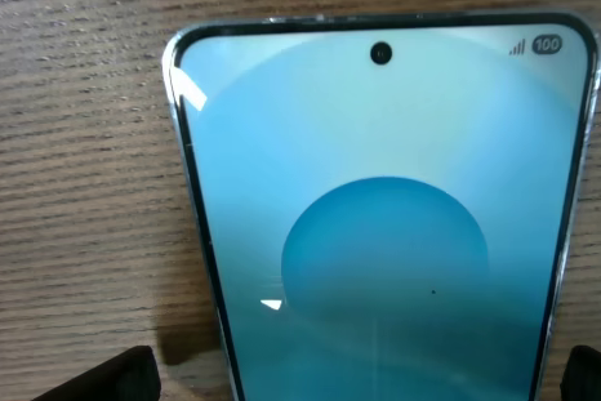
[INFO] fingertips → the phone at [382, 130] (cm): 5.4
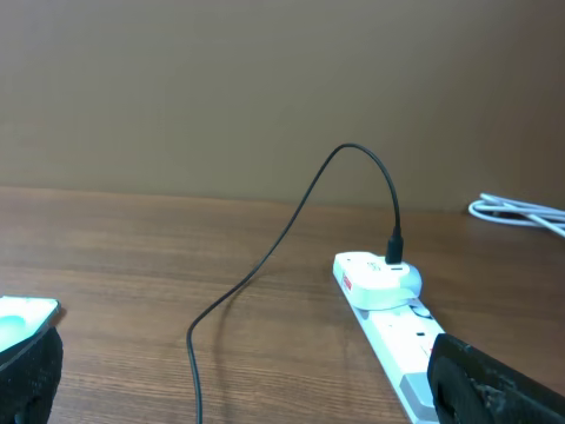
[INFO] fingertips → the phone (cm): 34.9
